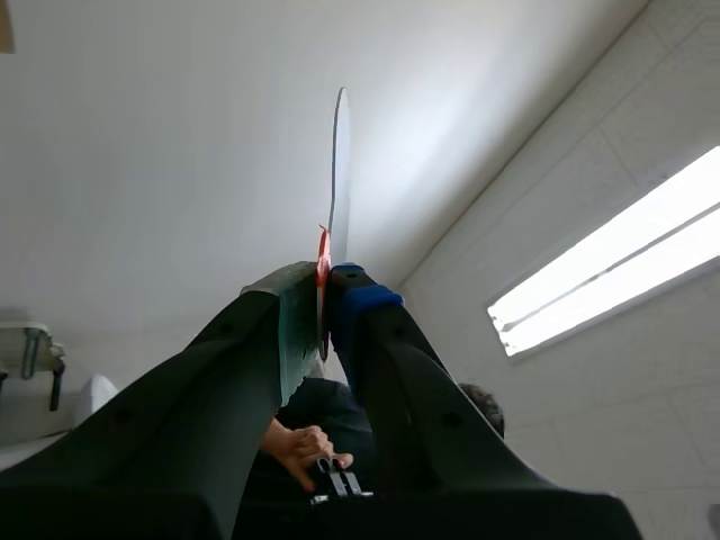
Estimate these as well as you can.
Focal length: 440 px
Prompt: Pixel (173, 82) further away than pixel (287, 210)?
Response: No

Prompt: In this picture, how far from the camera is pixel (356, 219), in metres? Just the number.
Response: 1.87

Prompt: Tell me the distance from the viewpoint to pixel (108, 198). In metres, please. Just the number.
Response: 1.33

